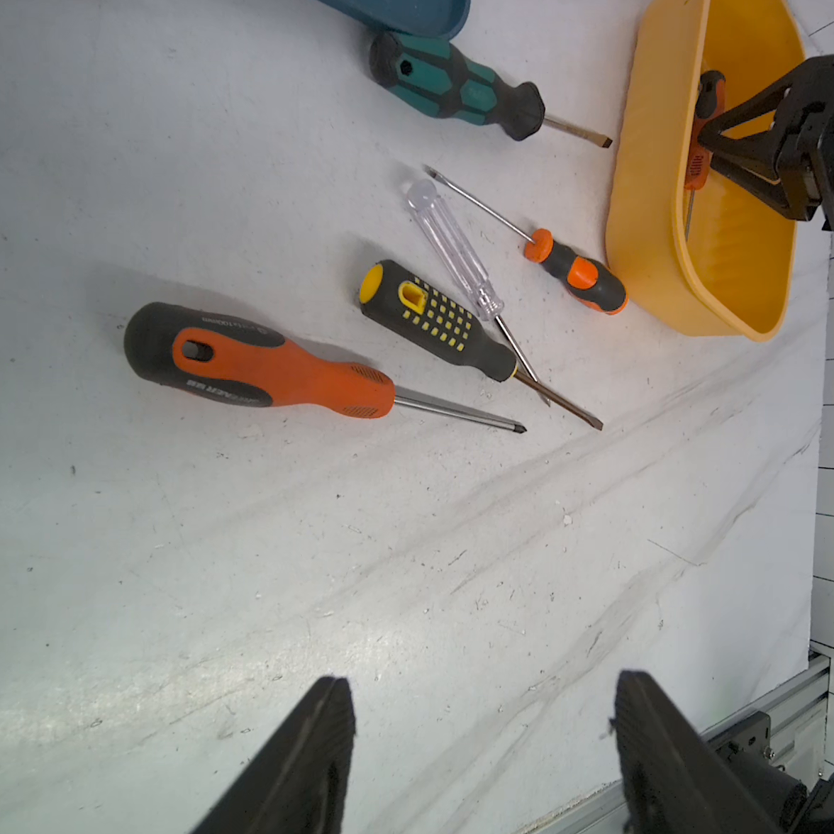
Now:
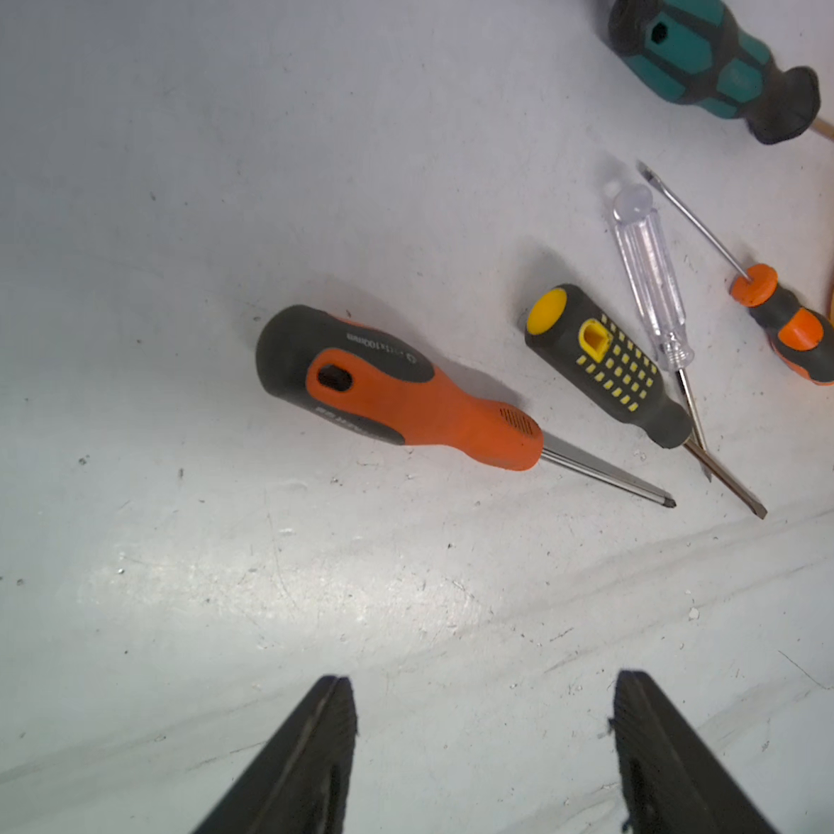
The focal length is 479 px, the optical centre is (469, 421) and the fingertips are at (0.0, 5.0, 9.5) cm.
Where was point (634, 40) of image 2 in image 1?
[389, 75]
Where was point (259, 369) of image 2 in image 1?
[128, 359]
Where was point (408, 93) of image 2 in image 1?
[218, 132]
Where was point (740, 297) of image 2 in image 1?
[531, 256]
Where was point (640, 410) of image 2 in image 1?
[467, 349]
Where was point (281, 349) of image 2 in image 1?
[144, 337]
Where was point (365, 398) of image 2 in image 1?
[228, 364]
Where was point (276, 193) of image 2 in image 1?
[117, 221]
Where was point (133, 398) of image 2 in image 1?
[14, 410]
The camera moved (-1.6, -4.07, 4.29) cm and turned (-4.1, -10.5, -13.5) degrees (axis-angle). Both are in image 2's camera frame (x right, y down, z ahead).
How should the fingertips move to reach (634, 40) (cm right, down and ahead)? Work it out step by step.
Match in image 1: (389, 75)
Lens distortion: small, but non-square pixels can throw off triangulation
Depth by eye ≈ 15.9 cm
Right of the camera ≈ 5.4 cm
Down from the camera ≈ -11.9 cm
From the fingertips = (right, down, depth) - fingertips = (5.4, -11.9, 15.9) - (0.0, 5.0, 9.5) = (5.4, -16.9, 6.4) cm
If I closed now, would that point be between the fingertips? no
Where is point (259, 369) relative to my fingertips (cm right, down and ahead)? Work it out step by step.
Match in image 1: (128, 359)
Lens distortion: small
With the camera's turn undone = (128, 359) rotated by (4.1, 10.5, 13.5) degrees = (266, 270)
Disparity in y = 270 - 369 = -99 px
Pixels from centre = 270 - 421 = -151 px
Depth = (focal length · move down - pixels from centre · move ahead) / disparity = (479 · (-4.07) - (-151) · 4.29) / (-99) = (-1949.53 - (-647.79)) / (-99) = -1301.74 / (-99) = 13.1 cm
Right of the camera = (x - centre x) · depth / focal length = (259 - 469) · 13.1 / 479 = -5.7 cm
Down from the camera = (y - centre y) · depth / focal length = (369 - 421) · 13.1 / 479 = -1.4 cm
From the fingertips = (right, down, depth) - fingertips = (-5.7, -1.4, 13.1) - (0.0, 5.0, 9.5) = (-5.7, -6.4, 3.6) cm
If I closed now, would that point be between the fingertips? no
